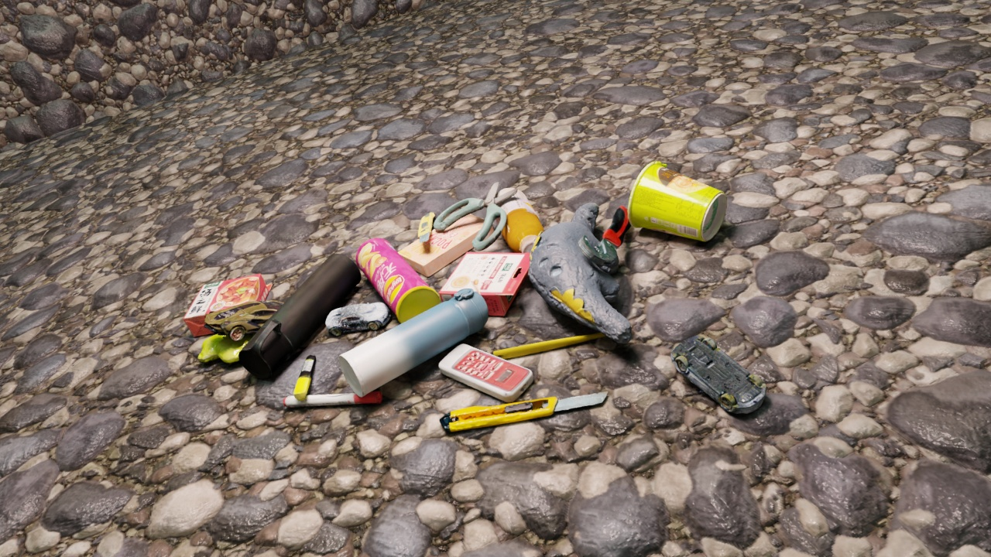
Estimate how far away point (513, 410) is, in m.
0.88
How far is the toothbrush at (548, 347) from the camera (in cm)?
97.2
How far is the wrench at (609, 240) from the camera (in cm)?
108.5
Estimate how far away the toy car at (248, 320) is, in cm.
114.7
